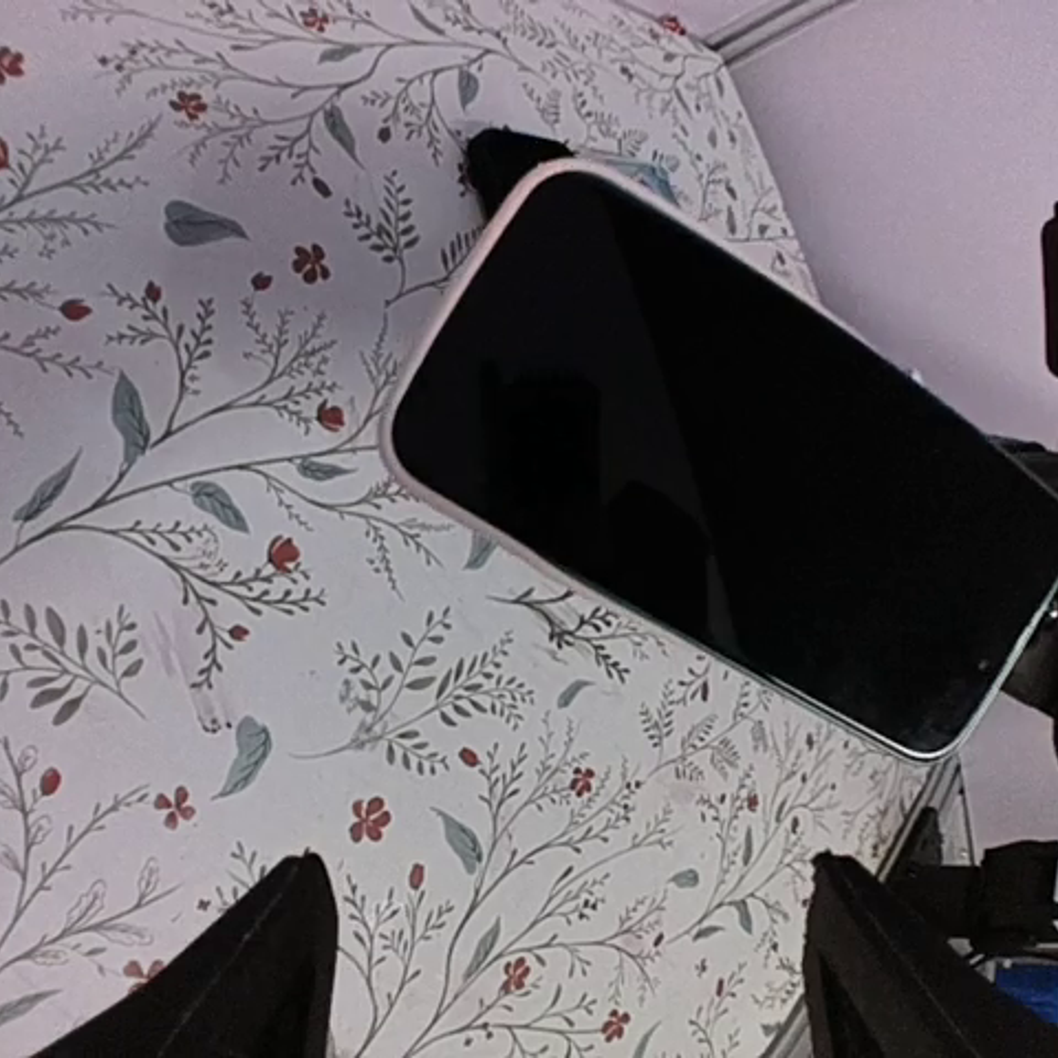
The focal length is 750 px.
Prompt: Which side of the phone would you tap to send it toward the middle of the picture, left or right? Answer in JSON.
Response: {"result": "right"}

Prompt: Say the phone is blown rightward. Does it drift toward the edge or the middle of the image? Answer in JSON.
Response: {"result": "the edge"}

